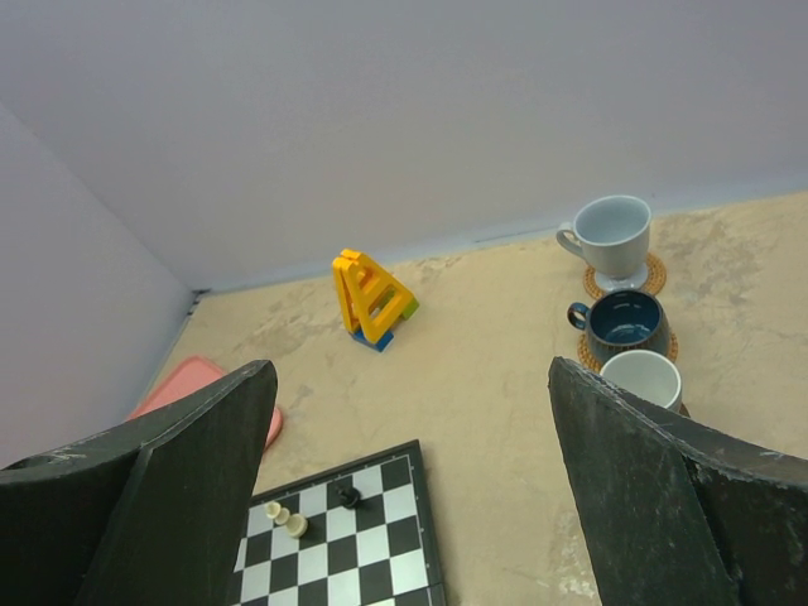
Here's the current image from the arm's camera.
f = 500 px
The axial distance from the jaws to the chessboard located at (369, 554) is 2.0 in.
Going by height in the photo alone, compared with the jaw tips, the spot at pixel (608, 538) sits lower.
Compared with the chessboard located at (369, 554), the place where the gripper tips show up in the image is higher.
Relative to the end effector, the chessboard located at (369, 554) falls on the left.
